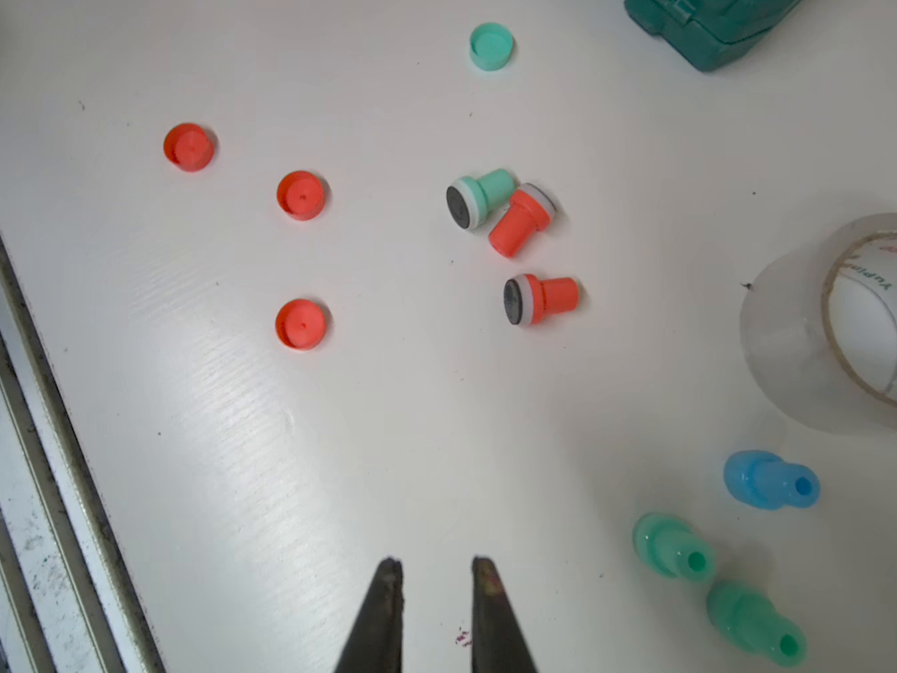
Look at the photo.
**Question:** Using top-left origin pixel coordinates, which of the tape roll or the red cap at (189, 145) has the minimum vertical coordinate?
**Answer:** the red cap

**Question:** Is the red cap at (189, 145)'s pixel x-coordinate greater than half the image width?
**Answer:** no

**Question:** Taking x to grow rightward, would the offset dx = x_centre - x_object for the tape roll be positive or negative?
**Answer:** negative

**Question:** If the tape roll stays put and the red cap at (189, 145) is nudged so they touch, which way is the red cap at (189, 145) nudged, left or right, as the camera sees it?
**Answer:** right

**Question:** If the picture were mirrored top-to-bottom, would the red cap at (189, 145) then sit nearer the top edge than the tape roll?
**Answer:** no

